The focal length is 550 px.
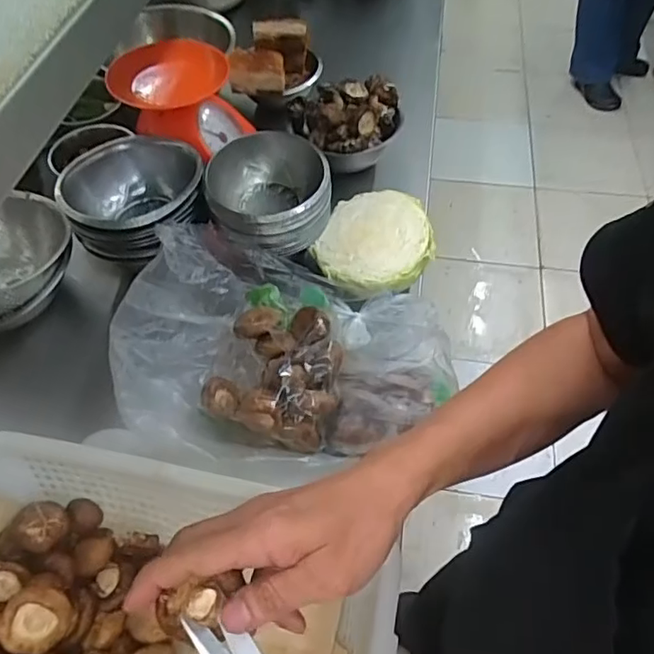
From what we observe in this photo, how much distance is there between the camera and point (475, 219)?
191.1cm

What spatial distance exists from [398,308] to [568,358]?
26.6cm

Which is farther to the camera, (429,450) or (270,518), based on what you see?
(429,450)

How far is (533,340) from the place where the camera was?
0.42m

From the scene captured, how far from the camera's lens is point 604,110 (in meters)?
2.43

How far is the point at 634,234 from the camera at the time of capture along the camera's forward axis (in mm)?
341

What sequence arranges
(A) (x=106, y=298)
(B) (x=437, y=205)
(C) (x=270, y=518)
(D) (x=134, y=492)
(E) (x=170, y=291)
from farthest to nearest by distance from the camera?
1. (B) (x=437, y=205)
2. (A) (x=106, y=298)
3. (E) (x=170, y=291)
4. (D) (x=134, y=492)
5. (C) (x=270, y=518)

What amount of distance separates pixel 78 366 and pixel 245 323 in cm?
32.7

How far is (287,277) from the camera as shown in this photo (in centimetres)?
66.5

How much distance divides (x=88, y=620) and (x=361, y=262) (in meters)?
0.45

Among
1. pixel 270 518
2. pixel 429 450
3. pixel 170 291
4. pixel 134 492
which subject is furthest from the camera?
pixel 170 291

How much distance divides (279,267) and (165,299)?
0.458 ft

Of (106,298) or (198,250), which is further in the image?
(106,298)

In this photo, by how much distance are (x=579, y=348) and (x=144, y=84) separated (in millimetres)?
690

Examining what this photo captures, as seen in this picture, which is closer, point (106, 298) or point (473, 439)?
point (473, 439)

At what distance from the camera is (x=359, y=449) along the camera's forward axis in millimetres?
576

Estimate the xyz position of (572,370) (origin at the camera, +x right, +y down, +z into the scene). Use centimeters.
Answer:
(17.4, 3.1, 39.3)

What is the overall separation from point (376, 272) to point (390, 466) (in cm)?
36.0

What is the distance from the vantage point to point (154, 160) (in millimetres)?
731

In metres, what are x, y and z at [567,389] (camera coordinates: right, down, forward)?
(0.170, 0.044, 0.392)

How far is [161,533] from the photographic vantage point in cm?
52.2

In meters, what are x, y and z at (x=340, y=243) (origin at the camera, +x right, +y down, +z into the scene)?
(0.017, -0.105, 0.692)

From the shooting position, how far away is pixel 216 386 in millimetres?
573
